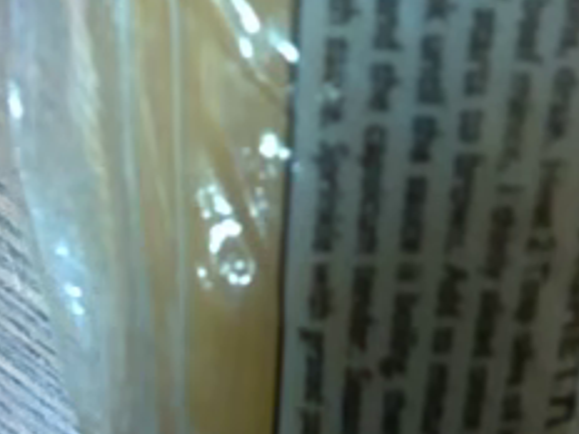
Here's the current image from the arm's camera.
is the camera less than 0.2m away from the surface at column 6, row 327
Yes
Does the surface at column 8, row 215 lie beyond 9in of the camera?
No
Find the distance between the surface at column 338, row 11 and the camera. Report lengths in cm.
5.1cm
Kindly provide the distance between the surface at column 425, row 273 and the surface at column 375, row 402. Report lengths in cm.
1.1cm
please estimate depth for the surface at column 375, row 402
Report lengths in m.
0.060m
